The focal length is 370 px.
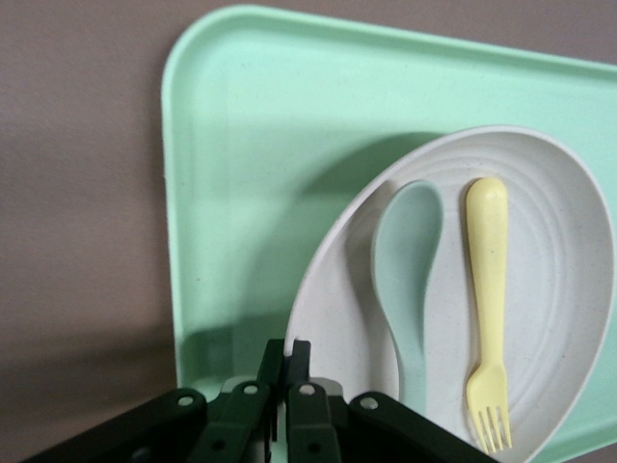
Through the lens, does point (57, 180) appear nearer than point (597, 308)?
Yes

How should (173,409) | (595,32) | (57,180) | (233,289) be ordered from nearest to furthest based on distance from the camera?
(173,409), (57,180), (233,289), (595,32)

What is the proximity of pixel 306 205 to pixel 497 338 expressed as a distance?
0.13m

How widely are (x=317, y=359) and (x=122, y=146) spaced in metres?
0.12

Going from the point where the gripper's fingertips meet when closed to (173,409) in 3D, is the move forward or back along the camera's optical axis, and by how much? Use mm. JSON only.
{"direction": "back", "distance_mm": 57}

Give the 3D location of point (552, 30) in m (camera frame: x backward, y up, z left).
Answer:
(-0.197, 0.109, -0.128)

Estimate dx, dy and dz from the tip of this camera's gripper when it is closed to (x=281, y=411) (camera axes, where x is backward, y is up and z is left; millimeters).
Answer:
(32, 0, 0)

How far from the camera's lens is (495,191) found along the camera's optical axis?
0.18m

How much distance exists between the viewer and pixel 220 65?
0.14 metres

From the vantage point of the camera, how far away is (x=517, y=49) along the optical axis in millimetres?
192

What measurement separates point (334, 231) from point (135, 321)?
0.293ft

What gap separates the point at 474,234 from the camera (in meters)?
0.19

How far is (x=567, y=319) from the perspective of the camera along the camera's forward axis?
21.8 cm

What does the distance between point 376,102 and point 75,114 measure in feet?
0.40

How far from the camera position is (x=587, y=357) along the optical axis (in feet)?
0.70

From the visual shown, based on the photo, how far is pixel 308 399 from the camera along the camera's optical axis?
0.377 feet

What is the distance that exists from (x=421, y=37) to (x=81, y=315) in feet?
0.59

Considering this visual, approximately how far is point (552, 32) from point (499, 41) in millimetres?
37

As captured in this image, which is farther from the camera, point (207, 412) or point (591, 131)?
point (591, 131)

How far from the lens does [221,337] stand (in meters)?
0.16

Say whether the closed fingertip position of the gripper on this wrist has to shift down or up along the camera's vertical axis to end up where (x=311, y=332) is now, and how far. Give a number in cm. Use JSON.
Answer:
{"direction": "up", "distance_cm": 1.8}

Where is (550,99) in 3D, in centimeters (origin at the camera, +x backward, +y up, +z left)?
(-20.6, 7.5, -13.3)

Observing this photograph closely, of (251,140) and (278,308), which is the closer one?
(251,140)

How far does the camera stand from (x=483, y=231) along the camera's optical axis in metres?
0.18

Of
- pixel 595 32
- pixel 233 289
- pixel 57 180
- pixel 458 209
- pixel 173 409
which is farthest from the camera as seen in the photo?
pixel 595 32

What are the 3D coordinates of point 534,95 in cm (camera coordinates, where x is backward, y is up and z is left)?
(-20.0, 7.6, -12.1)

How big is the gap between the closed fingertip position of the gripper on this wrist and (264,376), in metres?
0.04
